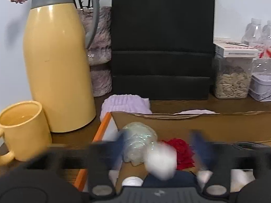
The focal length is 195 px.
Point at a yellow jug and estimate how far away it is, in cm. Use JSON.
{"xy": [55, 61], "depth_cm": 30.7}
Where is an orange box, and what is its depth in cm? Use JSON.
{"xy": [105, 121], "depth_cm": 27.2}
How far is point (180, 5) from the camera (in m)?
0.427
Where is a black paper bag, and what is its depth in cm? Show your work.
Pixel: (162, 34)
Edges: (110, 36), (213, 36)
Span in pixels = 213 - 110 = 103 px
Actual span: about 25.0 cm
Depth = focal length * actual span / span in pixels = 195 * 25.0 / 103 = 47.3 cm
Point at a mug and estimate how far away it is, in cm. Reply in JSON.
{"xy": [18, 134], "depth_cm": 24.3}
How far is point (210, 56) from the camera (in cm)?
46.7
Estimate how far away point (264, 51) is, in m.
0.529
